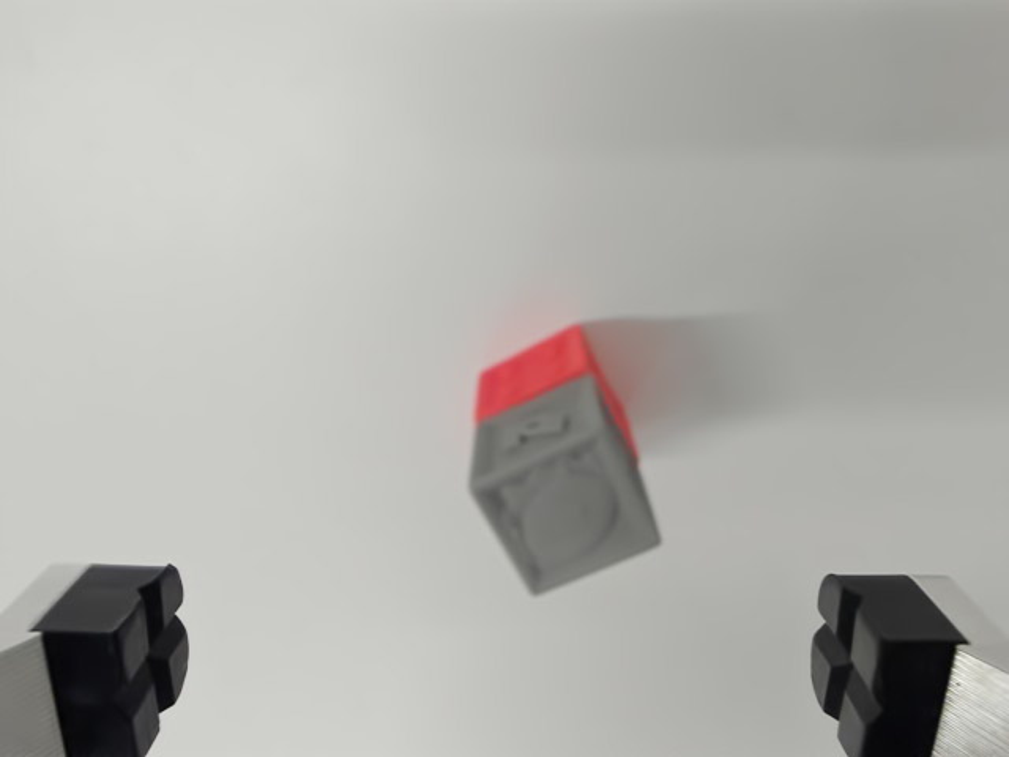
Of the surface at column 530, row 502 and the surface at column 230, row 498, the surface at column 230, row 498 is lower.
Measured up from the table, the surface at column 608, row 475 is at 10.2 centimeters.
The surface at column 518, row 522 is 10.2 centimeters above the table.
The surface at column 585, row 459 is 10.1 centimeters above the table.
